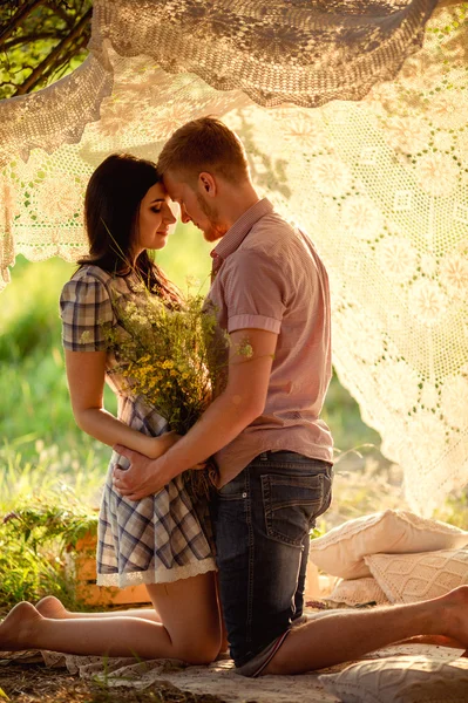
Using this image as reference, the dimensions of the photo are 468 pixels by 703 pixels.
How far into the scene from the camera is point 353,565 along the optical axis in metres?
4.56

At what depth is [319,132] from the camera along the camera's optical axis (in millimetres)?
4215

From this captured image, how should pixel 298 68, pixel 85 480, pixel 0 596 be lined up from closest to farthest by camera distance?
pixel 298 68 < pixel 0 596 < pixel 85 480

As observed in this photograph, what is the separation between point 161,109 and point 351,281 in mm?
1055

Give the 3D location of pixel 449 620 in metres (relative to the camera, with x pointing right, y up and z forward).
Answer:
(0.65, -0.81, 3.24)

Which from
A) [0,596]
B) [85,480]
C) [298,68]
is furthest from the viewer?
[85,480]

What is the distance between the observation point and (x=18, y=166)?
3.88 metres

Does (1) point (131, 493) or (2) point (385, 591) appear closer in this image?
(1) point (131, 493)

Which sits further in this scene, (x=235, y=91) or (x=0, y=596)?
(x=0, y=596)

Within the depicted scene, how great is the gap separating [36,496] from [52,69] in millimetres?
2324

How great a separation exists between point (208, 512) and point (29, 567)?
69.0 inches

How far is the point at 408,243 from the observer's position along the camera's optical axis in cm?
419

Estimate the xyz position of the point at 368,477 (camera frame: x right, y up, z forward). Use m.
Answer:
(1.07, -1.00, 8.55)

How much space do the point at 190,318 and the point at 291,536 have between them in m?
0.75

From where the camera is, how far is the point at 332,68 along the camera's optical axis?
3145mm

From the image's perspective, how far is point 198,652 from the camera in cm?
354

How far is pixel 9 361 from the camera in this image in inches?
531

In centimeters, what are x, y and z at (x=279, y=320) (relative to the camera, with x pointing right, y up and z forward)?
(14, 9, 323)

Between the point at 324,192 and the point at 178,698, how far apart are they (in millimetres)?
2094

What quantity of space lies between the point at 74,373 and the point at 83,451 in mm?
7302

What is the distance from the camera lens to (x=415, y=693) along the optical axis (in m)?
2.91

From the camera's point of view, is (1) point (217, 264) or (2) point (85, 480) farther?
(2) point (85, 480)

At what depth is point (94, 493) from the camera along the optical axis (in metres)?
6.51
